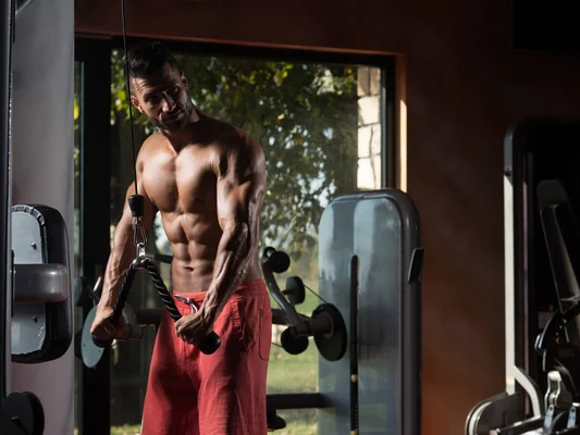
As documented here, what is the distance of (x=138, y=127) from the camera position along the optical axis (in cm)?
478

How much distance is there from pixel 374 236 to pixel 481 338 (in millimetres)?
1441

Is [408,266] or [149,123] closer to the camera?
[408,266]

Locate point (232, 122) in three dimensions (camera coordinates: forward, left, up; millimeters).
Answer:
(4903, 287, 473)

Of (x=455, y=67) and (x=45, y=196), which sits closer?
(x=45, y=196)

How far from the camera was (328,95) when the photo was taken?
5117 mm

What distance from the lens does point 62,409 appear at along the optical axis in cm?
124

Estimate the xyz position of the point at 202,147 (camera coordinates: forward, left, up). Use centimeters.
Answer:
(332, 29, 24)

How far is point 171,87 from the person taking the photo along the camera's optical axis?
327 cm

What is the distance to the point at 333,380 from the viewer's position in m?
4.36

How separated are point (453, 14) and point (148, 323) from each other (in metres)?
2.52

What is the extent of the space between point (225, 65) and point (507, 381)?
211 centimetres

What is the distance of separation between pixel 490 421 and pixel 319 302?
1013 millimetres

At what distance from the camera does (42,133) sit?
46.2 inches

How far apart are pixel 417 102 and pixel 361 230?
46.0 inches

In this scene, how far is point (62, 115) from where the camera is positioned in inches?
46.2

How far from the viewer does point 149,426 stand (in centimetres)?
337

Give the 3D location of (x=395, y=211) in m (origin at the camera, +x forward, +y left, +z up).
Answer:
(4.00, -0.43, 0.02)

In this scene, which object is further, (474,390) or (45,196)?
(474,390)

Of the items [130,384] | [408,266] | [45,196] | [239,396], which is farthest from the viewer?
[130,384]

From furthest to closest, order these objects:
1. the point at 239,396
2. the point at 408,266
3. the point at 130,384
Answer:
the point at 130,384
the point at 408,266
the point at 239,396

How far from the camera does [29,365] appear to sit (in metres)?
1.23

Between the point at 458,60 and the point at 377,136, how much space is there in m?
0.61
